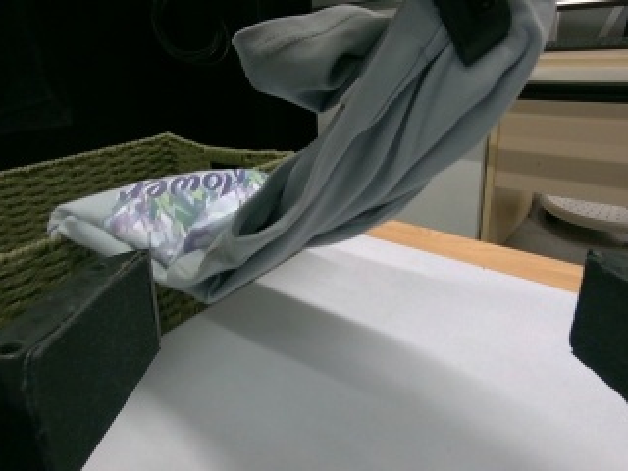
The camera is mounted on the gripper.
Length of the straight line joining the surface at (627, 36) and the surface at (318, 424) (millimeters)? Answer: 1857
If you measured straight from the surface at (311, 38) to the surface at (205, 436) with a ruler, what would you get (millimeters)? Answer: 248
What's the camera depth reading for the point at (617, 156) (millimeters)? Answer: 1240
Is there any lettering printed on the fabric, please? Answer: Yes, there is.
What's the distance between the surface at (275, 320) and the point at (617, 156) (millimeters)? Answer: 1306
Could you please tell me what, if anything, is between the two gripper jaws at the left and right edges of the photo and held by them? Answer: The jaws at the edges are wide open and don't appear to be holding anything.
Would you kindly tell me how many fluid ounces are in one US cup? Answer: 8 US fluid ounces.
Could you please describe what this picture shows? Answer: A grey garment with a colourful printed design hangs partly over a green woven basket beside a white tabletop, with dark gripper jaws at the edges of the view.
